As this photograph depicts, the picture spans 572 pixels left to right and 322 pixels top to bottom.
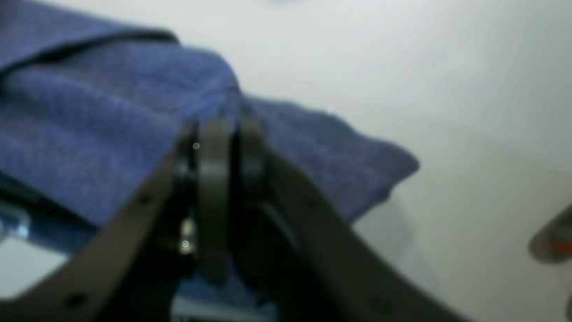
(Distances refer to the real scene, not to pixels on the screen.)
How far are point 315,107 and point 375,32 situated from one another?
1.87 inches

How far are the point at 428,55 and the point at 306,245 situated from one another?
0.162 metres

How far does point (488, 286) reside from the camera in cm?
21.0

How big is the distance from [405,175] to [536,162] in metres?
0.064

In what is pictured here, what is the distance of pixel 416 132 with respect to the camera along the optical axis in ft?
0.673

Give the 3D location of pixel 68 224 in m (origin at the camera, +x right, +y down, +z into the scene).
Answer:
(-0.121, 0.035, 0.196)

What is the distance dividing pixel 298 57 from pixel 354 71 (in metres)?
0.029

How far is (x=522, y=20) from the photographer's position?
0.672ft

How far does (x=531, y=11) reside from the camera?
20.5cm

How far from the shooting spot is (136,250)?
0.065 metres

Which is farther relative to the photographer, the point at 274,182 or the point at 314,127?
the point at 314,127

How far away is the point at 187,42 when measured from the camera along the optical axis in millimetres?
198

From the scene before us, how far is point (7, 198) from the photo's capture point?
192 mm

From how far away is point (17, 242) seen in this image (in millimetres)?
200

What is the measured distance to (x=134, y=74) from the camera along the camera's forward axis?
0.180 m

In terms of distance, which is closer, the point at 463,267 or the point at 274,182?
the point at 274,182

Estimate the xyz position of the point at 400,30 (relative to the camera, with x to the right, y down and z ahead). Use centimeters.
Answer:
(5.5, -6.5, 20.3)

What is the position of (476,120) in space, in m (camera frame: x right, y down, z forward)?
(0.092, -0.020, 0.206)

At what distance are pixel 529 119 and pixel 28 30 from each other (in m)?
0.251

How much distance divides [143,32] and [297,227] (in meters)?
0.155
